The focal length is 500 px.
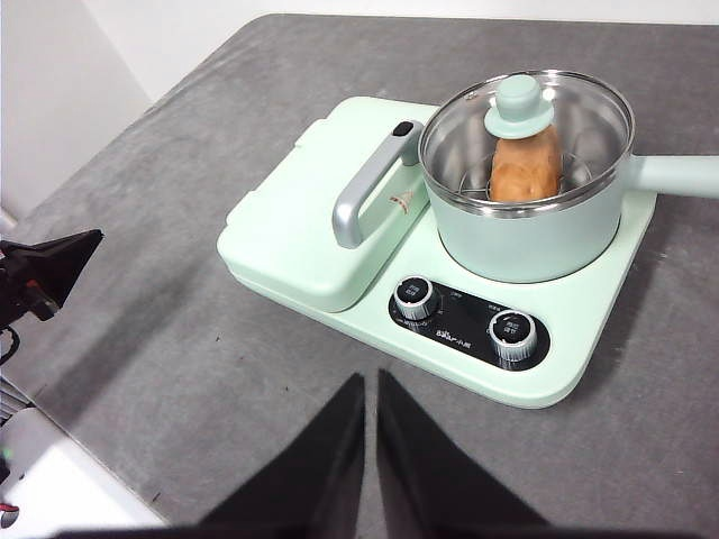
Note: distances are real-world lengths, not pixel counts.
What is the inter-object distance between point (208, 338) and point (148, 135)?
1.534ft

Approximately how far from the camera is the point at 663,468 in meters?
0.351

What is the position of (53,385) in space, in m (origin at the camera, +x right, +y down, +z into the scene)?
(-0.346, 0.130, 0.559)

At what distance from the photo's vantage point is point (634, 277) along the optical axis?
0.446 m

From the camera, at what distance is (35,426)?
53.1 centimetres

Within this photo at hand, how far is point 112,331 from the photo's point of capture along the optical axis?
585mm

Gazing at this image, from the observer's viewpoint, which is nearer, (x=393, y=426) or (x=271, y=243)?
(x=393, y=426)

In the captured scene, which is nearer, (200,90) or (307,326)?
(307,326)

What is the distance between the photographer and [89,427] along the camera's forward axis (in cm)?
51.0

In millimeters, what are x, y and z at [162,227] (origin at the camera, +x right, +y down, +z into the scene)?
(-276, -54, 680)

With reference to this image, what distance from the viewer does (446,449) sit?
0.086 metres

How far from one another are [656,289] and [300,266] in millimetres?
306

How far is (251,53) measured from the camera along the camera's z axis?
36.80 inches

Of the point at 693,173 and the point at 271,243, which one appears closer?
the point at 693,173

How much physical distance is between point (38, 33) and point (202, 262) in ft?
3.554

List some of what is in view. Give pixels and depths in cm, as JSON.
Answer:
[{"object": "grey table", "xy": [167, 338], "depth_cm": 55.5}, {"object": "potato", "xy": [525, 168], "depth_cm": 37.6}]

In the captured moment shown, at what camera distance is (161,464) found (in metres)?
0.462

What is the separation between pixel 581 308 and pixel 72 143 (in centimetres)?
148.9
